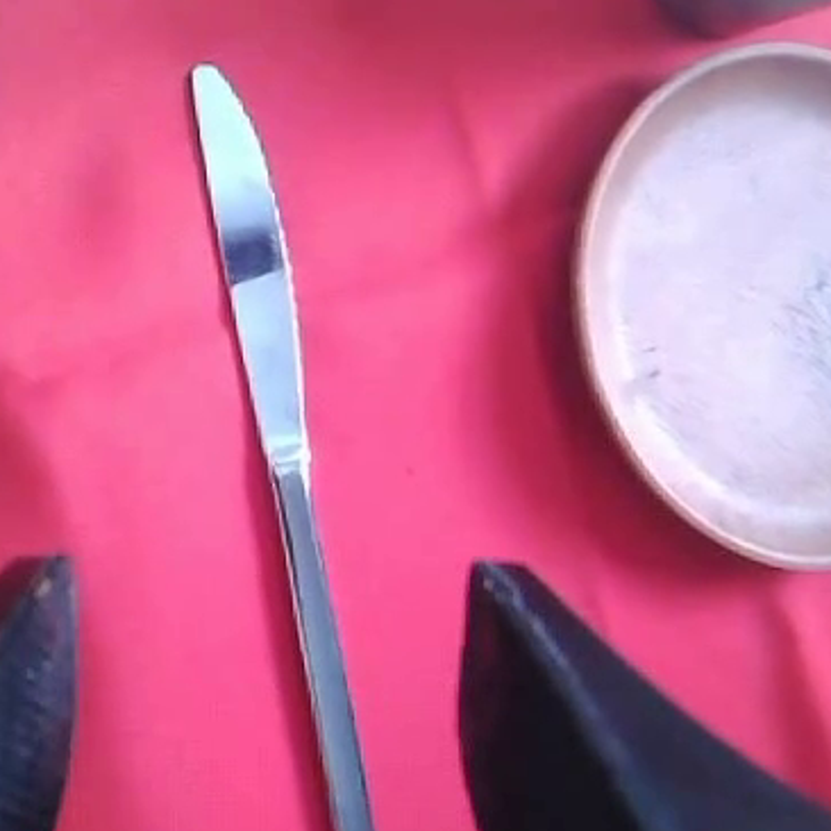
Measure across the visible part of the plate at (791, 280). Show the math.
Actual size ~ 14.8 cm
Edges: (788, 46), (788, 566)
Apparent size = 566 - 46 = 520 px
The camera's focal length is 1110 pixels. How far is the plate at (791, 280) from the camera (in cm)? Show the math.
Depth = focal length * actual size / apparent size = 1110 * 14.8 / 520 = 31.6 cm
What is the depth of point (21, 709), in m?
0.10
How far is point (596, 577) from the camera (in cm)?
30.5
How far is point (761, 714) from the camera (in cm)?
31.8
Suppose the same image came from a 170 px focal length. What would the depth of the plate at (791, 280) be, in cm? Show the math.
Depth = focal length * actual size / apparent size = 170 * 14.8 / 520 = 4.8 cm
